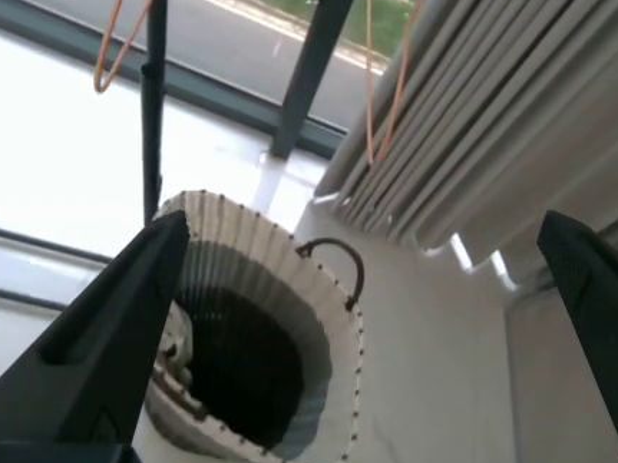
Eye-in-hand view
Input: Depth of the point at (23, 244) from the viewer?
Output: Roughly 1.09 meters
Input: In terms of distance to the camera, which is greater: the point at (222, 30) or the point at (481, 280)?
Output: The point at (481, 280)
Input: Depth order question: does the point at (429, 16) come after the point at (377, 450) going away from the camera?
Output: No
Input: How far away from the viewer does the point at (397, 326) sit?
Output: Roughly 1.35 meters
Input: What is the direct line distance between the point at (481, 280) and the point at (397, 326)?
Output: Roughly 0.38 meters
Input: What's the spatial distance between the point at (222, 30) and the point at (377, 450)?
Output: Roughly 1.20 meters
